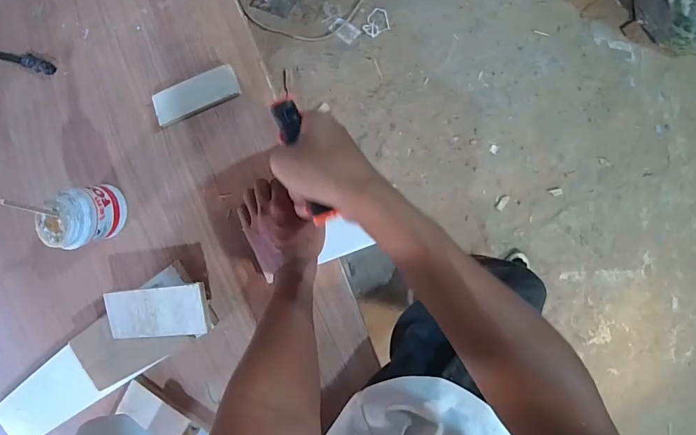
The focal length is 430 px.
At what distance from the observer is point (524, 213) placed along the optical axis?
4.331ft

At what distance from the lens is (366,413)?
0.445m

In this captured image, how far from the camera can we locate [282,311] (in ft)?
1.311

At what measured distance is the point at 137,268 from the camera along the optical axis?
58.1cm

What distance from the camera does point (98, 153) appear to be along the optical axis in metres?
0.578

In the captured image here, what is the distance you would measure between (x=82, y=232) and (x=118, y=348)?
19.4 cm

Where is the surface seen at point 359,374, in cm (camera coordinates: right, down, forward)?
(1.8, 22.3, 58.7)

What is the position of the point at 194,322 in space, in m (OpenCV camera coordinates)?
(-0.205, 0.135, 0.534)

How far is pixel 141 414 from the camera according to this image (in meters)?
0.576

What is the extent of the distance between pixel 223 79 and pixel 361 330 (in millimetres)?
394

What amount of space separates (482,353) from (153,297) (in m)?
0.430

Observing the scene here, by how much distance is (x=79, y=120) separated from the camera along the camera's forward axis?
569 mm

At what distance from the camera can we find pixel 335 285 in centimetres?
57.7

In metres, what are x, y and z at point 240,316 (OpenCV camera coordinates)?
(-0.152, 0.137, 0.583)

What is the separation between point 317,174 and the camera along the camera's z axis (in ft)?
1.077
